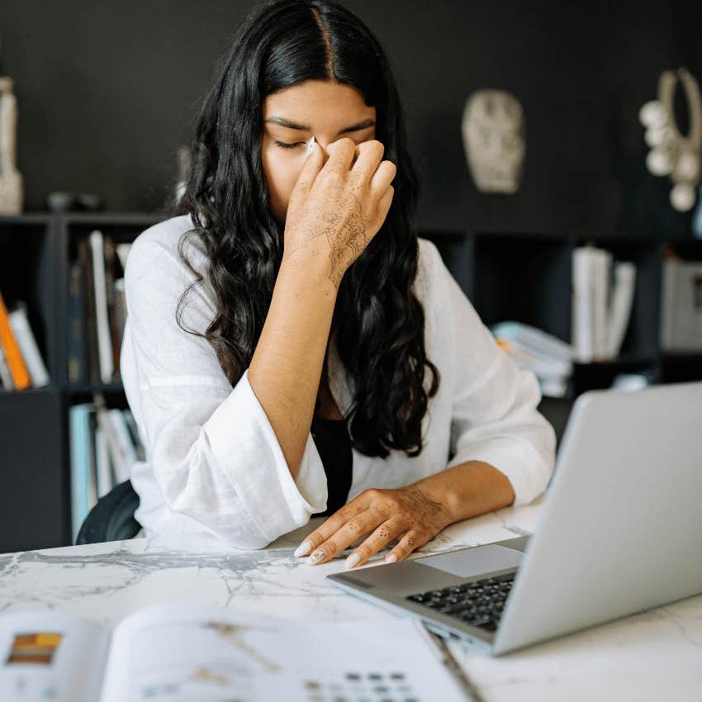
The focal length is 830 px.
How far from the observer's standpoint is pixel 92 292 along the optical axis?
2.10 metres

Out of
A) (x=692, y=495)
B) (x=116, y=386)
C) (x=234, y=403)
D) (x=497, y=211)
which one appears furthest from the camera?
(x=497, y=211)

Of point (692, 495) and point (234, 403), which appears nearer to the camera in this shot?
point (692, 495)

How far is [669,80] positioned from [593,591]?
9.05 feet

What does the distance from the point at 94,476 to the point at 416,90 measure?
1613mm

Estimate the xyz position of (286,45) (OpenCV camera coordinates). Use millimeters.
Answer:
(-94, -441, 1200)

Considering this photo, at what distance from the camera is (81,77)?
91.7 inches

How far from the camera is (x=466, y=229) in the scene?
2.46 metres

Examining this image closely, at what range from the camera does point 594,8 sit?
10.2 ft

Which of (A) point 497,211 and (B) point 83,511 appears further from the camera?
(A) point 497,211

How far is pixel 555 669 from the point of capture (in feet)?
2.02

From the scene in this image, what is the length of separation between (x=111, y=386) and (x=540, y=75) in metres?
1.91

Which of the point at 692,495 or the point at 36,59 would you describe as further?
the point at 36,59

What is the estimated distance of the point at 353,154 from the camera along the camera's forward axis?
117 cm

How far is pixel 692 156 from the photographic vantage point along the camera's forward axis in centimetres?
298

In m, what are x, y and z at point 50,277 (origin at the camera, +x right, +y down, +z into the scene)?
(-0.75, -0.18, 2.08)

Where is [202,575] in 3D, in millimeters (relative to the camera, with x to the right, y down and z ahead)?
(-147, 223, 825)

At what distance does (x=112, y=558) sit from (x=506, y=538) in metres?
0.46

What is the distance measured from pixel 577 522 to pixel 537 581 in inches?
2.0

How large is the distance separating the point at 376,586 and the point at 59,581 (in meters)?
0.31

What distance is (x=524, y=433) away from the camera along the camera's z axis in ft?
4.32

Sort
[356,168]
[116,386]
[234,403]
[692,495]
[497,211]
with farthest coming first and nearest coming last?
[497,211] > [116,386] > [356,168] > [234,403] > [692,495]

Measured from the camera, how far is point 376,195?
3.80 ft
